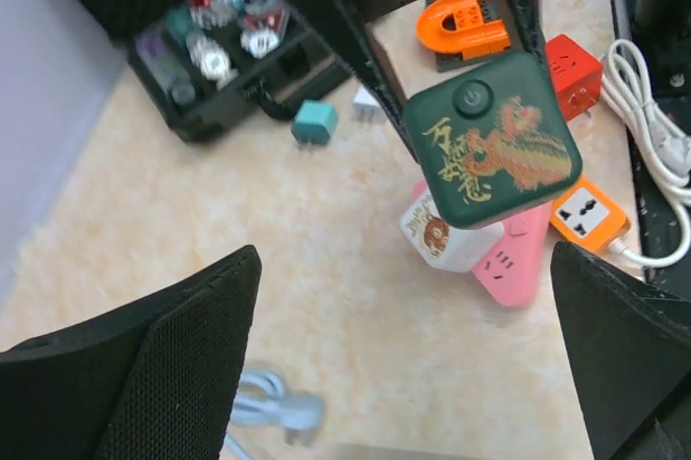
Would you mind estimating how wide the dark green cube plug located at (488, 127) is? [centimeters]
5.5
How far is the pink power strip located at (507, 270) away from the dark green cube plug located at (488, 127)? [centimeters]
24.6
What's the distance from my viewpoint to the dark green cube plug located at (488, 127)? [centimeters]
18.2
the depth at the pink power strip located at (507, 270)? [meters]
0.404
